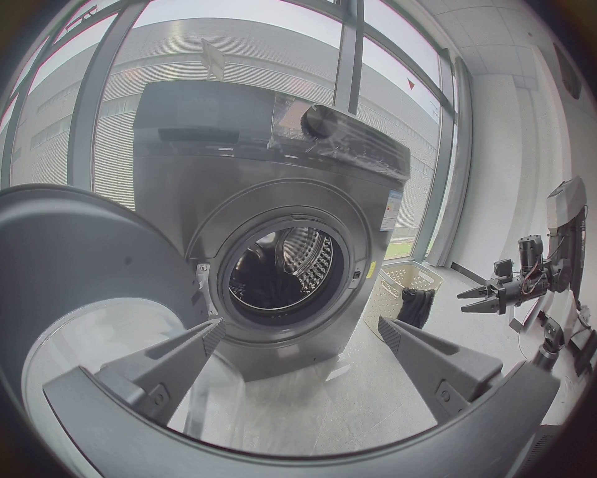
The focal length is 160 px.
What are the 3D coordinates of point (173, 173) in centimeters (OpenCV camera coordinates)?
(-18.4, -9.6, 19.4)

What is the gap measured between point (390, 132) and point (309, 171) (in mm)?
1262

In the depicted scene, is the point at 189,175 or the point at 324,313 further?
the point at 324,313

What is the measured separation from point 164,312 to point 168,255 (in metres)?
0.069

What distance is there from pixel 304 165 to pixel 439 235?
2.173m

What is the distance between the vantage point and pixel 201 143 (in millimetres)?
192

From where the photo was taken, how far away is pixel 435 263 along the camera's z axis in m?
1.640

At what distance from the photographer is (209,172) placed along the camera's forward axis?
214mm

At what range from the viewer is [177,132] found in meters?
0.169

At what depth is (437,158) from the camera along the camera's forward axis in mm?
1376

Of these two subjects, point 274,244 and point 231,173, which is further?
point 274,244

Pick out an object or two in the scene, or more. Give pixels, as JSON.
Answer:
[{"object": "plain white wall", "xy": [503, 173]}]

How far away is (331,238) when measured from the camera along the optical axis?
14.35 inches

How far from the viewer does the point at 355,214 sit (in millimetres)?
350

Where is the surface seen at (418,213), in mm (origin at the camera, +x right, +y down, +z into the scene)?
(1401, -289, 1593)

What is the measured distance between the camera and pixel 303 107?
22.2 cm

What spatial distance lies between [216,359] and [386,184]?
466 millimetres

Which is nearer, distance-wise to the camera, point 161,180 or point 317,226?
point 161,180
